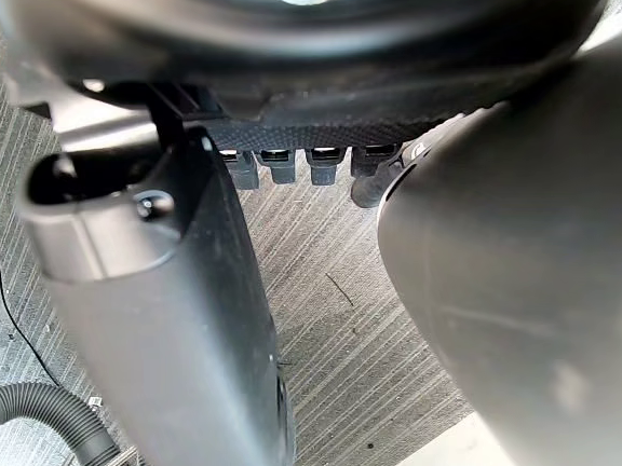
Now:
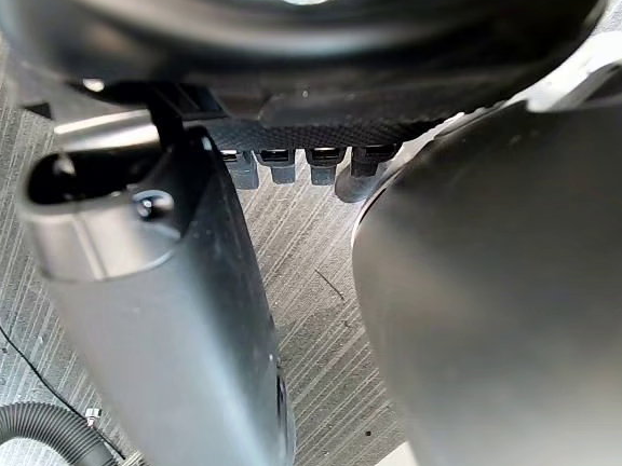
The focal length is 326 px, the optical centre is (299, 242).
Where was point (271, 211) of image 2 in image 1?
[286, 213]
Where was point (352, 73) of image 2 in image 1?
on the gripper
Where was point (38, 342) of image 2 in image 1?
[45, 330]
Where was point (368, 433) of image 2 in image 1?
[370, 445]
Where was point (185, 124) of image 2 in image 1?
on the gripper
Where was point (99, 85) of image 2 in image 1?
on the gripper
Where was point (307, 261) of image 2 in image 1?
[318, 264]
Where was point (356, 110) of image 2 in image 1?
on the gripper
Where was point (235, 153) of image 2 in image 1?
on the gripper
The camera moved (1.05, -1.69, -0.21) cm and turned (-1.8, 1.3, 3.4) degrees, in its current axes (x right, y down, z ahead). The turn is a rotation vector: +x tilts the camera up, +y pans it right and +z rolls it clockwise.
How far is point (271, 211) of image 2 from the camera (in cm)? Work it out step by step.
In image 1: (286, 213)
Lens distortion: small
With the camera's turn undone = (286, 213) rotated by (1.8, -1.3, -3.4) degrees = (277, 204)
Shift in y = 204 - 211 = -7 px, too small to triangulate
Depth by eye ≈ 68.1 cm
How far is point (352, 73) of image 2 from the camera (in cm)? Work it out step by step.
In image 1: it moves with the camera, so can't triangulate
Depth by eye ≈ 4.8 cm
